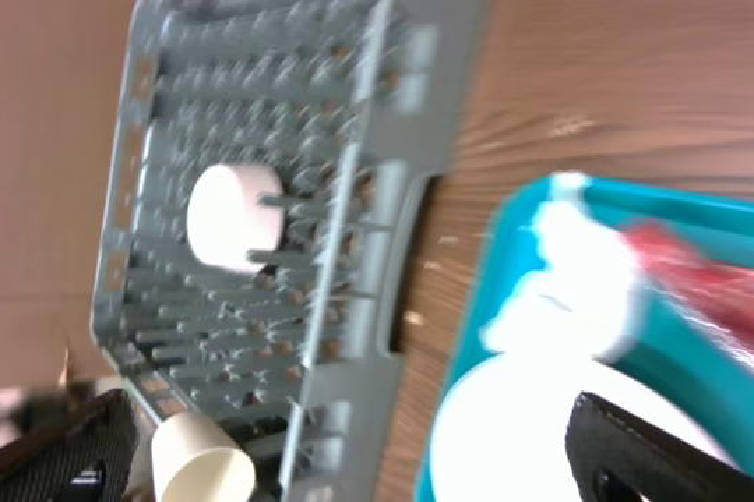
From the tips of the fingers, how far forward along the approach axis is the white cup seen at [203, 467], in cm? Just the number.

18.6

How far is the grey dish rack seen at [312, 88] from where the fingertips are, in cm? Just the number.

43.3

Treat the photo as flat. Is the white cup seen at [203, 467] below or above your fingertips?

below

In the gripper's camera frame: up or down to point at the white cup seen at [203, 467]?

down

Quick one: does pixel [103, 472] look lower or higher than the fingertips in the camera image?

lower

